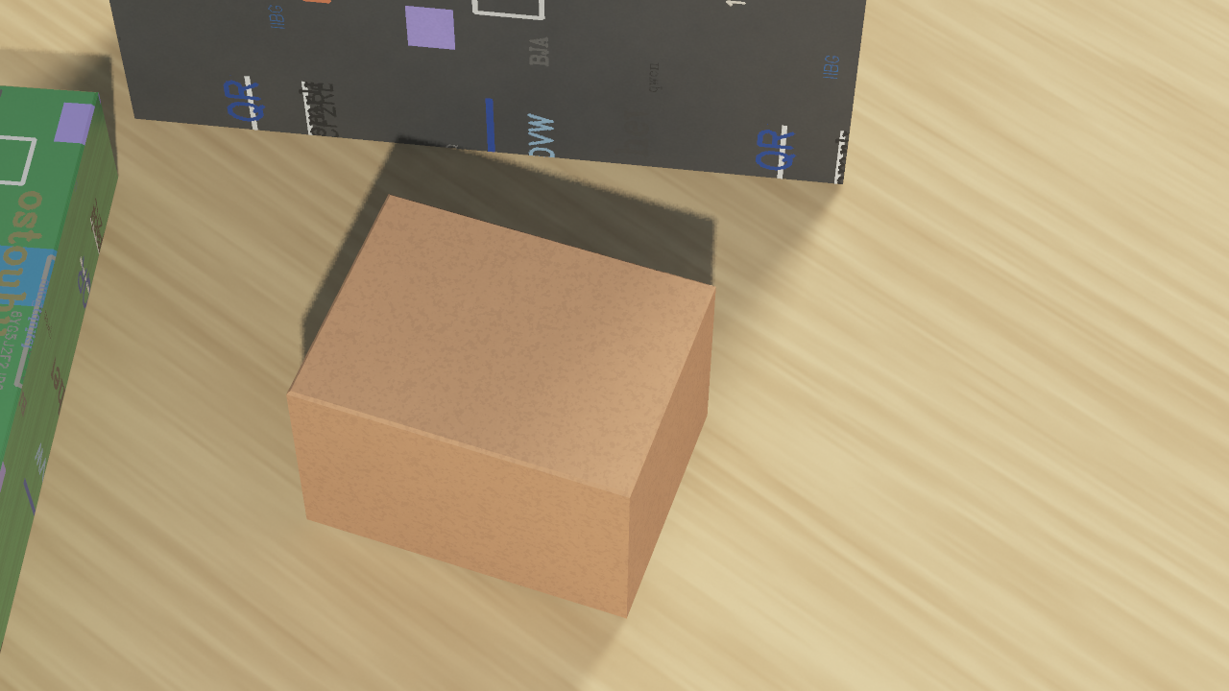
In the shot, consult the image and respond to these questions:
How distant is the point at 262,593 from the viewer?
665 millimetres

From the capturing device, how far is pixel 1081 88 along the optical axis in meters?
0.76

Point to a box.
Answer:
(503, 403)

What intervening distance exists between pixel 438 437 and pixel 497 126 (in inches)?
5.59

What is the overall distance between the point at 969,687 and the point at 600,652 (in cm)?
9.1

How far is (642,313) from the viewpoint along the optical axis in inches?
25.36

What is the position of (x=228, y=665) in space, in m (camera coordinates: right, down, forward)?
(-0.095, 0.079, 0.653)

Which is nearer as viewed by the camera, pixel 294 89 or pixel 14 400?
pixel 14 400

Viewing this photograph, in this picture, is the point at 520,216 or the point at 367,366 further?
the point at 520,216

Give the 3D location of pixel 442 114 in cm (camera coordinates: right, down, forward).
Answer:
(-4.8, -6.4, 73.7)

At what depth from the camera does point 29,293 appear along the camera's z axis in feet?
2.20

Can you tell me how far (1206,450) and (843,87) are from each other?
0.445 ft

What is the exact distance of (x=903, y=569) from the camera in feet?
2.20

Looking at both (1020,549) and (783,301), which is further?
(783,301)

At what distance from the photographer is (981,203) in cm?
73.9

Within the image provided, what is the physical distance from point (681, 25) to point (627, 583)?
15.2 centimetres

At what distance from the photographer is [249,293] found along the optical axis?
71.9cm

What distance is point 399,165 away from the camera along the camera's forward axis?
74.5 cm
